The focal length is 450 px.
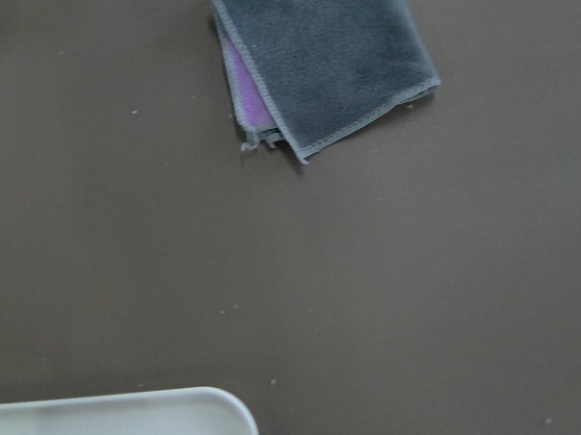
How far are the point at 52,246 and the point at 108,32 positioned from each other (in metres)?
0.157

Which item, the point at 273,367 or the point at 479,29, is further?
the point at 479,29

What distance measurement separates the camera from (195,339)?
28.3cm

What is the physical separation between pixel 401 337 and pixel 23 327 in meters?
0.244

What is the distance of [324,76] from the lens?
29.2cm

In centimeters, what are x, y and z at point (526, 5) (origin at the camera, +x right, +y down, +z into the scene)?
(16.0, -14.4, 30.0)

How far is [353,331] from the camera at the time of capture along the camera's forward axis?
0.908 feet

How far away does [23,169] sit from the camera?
30.8 centimetres

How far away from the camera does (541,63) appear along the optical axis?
0.962 feet

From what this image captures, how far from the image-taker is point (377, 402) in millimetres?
270

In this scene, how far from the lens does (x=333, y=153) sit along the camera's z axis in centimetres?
29.5

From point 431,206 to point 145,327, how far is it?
199 mm

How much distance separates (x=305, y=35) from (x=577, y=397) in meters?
0.282

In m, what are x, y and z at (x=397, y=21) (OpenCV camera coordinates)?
(0.070, -0.129, 0.293)

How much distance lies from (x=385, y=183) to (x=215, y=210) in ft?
0.371

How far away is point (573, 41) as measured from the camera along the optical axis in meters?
0.294

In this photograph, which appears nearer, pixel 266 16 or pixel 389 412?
pixel 389 412

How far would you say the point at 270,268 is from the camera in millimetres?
286

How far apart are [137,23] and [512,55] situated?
0.851ft

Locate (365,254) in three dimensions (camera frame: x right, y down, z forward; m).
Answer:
(0.048, 0.024, 0.283)
